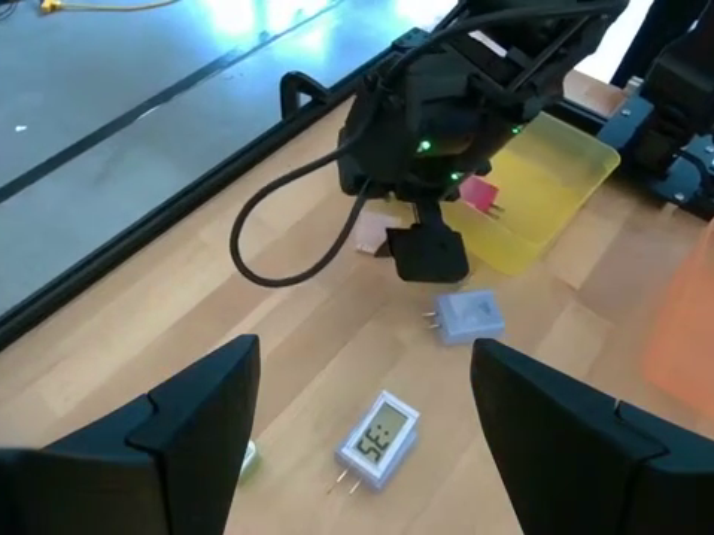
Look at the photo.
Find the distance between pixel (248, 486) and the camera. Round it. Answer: Close to 38 centimeters.
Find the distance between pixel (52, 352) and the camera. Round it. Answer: Close to 43 centimeters.
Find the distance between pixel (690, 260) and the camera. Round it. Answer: Close to 52 centimeters.
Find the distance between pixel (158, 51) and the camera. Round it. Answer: Close to 215 centimeters.
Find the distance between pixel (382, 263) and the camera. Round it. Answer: Close to 52 centimeters.
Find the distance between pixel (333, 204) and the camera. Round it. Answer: Close to 57 centimeters.
